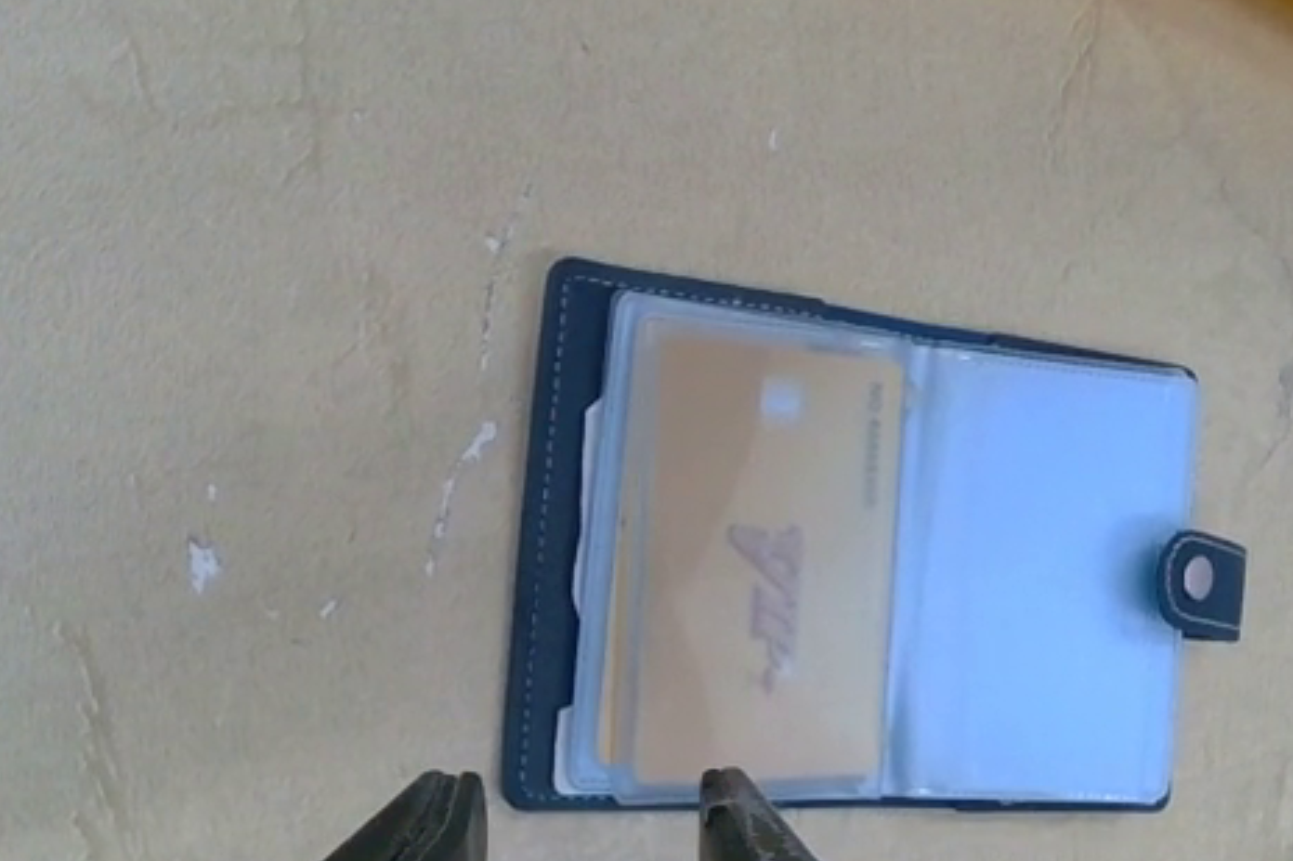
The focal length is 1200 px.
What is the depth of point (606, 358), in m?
0.22
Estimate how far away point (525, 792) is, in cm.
22.7
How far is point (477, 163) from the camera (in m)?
0.22
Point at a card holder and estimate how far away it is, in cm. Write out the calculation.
Pixel: (856, 502)
Endpoints: (862, 801), (901, 320)
Apparent size = √((901 - 862)² + (801 - 320)²) = 483 px
Actual size ≈ 10.0 cm
Distance from the camera = focal length · actual size / apparent size = 1200 · 10.0 / 483 = 24.8 cm
